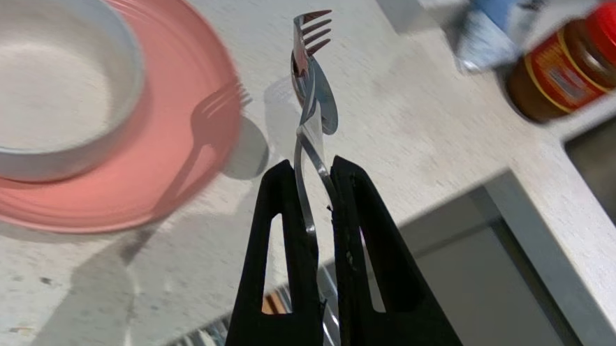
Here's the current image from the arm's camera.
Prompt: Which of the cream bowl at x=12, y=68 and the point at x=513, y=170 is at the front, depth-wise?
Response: the cream bowl at x=12, y=68

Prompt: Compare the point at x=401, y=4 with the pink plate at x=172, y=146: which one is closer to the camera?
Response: the pink plate at x=172, y=146

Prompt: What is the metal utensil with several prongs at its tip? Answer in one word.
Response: Fork

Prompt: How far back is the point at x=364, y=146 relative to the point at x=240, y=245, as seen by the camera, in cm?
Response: 8.4 cm

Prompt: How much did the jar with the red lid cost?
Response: I can't tell the jar's price from the photo.

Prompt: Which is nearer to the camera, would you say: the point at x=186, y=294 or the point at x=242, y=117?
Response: the point at x=186, y=294

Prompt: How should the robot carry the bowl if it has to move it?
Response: Keep it level and grip it gently.

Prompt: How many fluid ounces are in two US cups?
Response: 16 fluid ounces

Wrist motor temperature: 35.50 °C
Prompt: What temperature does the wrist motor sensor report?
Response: The wrist motor sensor reports 35.50 °C.

